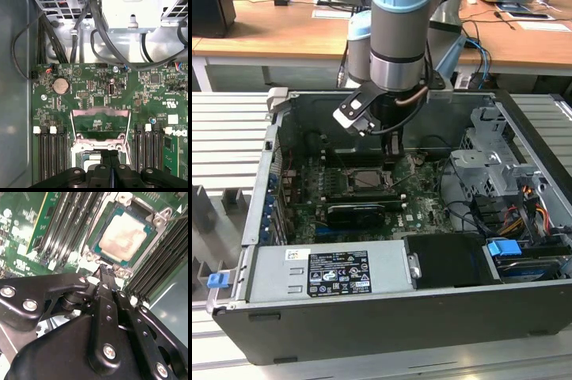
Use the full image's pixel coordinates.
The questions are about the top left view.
What's the distance to pixel [131, 102] from the camera position? I need it in mm. Digits only.
200
What distance separates the cpu cover at [101, 111] from the camera? I need it in mm. Digits only.
201
Tell me the distance from the viewpoint to pixel [81, 86]. I need it in mm. Digits only.
205
Which one is closer up, pixel [7, 181] or pixel [102, 167]?
pixel [102, 167]
If I'm looking through this camera, how far away is pixel [92, 119]? I need it in mm. Digits only.
202
depth of pixel [167, 9]
I need it in mm. Digits only.
188
